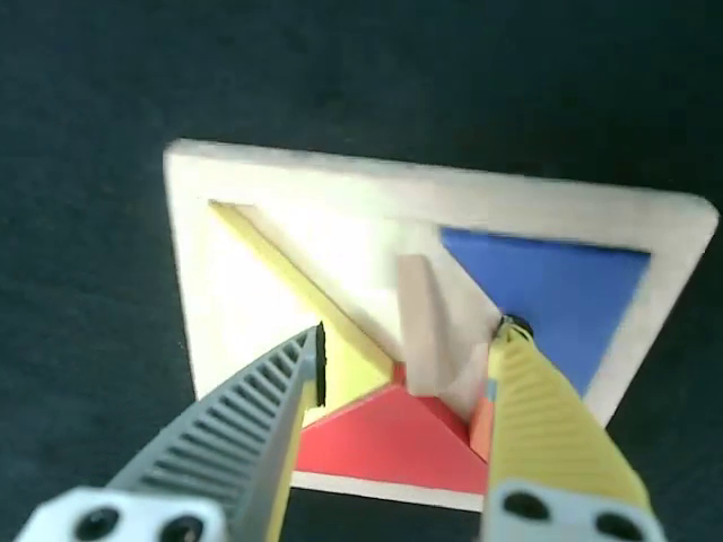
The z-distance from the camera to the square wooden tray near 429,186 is 110 mm.
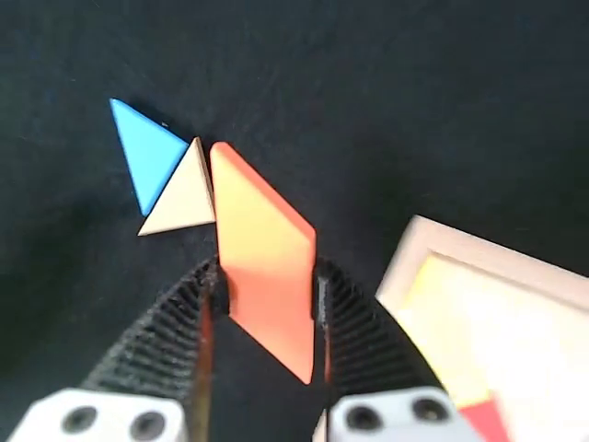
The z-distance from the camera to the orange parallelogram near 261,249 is 128 mm.
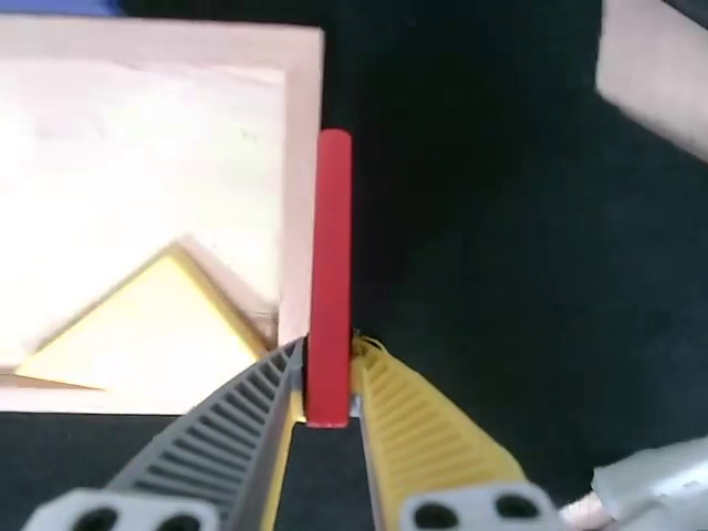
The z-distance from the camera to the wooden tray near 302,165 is 151 mm.
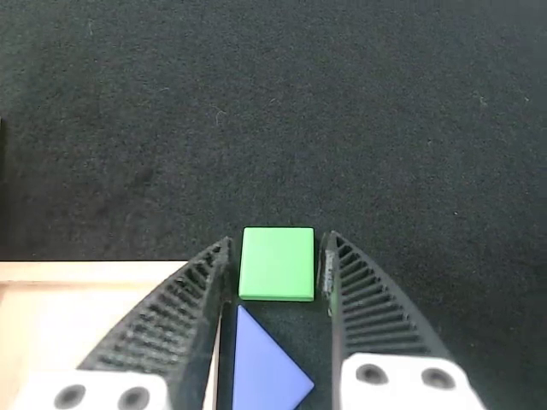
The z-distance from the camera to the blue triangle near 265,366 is 171 mm.
